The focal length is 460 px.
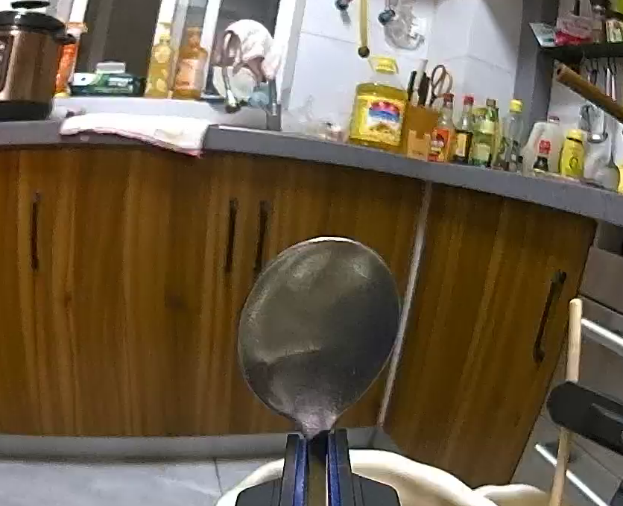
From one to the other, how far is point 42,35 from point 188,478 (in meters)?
1.099

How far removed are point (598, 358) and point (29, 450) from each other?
118.8 centimetres

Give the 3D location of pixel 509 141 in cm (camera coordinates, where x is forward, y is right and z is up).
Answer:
(125.0, 57.6, 34.8)

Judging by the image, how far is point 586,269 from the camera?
1.963 ft

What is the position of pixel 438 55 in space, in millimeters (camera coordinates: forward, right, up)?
(1447, 425, 697)

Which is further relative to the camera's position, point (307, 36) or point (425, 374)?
point (307, 36)

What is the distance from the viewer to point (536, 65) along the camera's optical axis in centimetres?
129.7

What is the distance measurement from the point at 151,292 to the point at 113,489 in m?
0.465

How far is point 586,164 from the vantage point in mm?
1182

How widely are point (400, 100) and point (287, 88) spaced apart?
363 millimetres

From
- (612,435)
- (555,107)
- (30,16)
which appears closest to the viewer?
(612,435)

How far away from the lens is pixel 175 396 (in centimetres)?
96.3

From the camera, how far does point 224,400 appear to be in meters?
1.002

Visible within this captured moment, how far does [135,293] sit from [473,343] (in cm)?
67.7

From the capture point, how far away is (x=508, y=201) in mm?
775

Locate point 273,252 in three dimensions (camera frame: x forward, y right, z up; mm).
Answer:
(956, -78, 2)

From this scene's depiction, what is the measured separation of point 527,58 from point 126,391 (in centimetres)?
154.0

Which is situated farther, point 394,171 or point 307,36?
point 307,36

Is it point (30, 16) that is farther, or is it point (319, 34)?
point (319, 34)

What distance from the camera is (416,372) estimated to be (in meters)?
1.020

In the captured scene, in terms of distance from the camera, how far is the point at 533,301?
0.697 meters

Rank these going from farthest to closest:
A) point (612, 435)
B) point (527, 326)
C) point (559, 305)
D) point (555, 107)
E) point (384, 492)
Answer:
1. point (555, 107)
2. point (527, 326)
3. point (559, 305)
4. point (612, 435)
5. point (384, 492)

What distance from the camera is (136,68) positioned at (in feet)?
4.505
